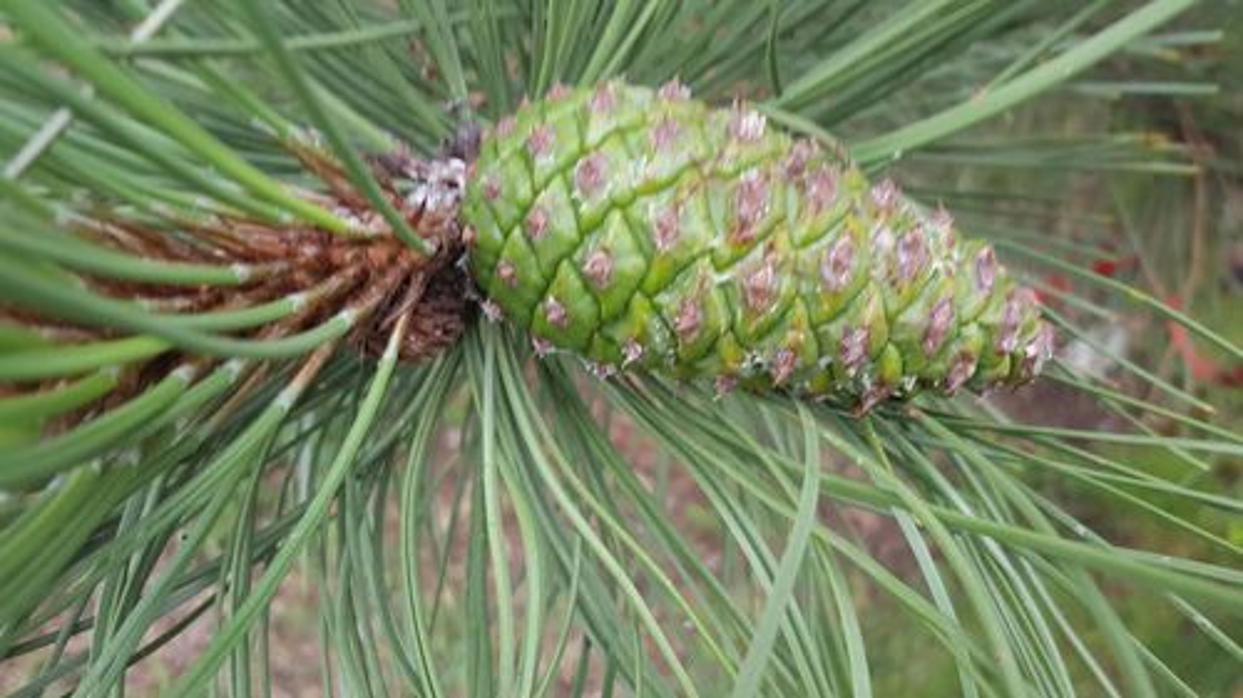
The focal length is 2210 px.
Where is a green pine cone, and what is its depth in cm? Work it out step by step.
Location: (732, 257)
Edge pixels: (468, 182), (1050, 346)
Span in the image = sqrt((1050 - 468)^2 + (346 - 182)^2) = 605 px
True span: about 9.2 cm
Depth = focal length * true span / span in the image = 2210 * 9.2 / 605 = 33.6 cm
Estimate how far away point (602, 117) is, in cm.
34.0
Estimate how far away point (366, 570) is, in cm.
36.3
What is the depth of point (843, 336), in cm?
33.6
